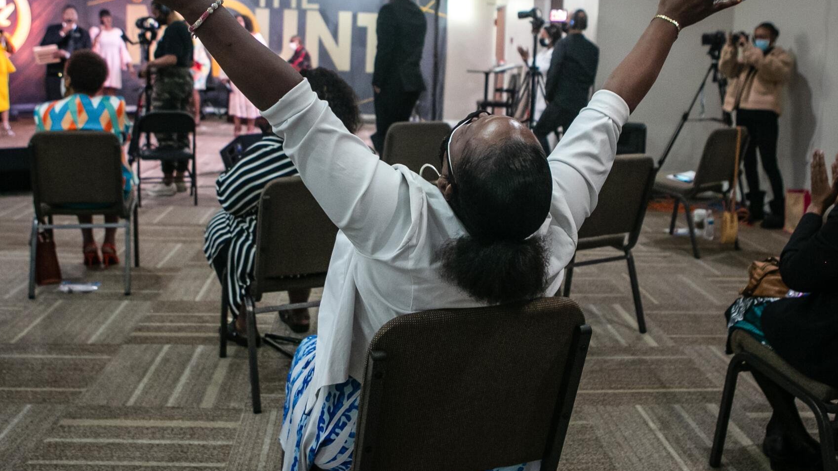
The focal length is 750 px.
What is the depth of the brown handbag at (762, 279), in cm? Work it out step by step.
Opposite edges: (741, 291), (788, 291)
Real size ≈ 13.1 cm
Size in the image = 788 - 741 = 47 px
Depth = focal length * real size / size in the image = 750 * 13.1 / 47 = 209.0 cm
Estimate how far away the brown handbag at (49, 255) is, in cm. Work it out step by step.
Opposite edges: (45, 231), (49, 284)
Real size ≈ 26.0 cm
Size in the image = sqrt((49 - 45)^2 + (284 - 231)^2) = 53 px
Depth = focal length * real size / size in the image = 750 * 26.0 / 53 = 367.9 cm
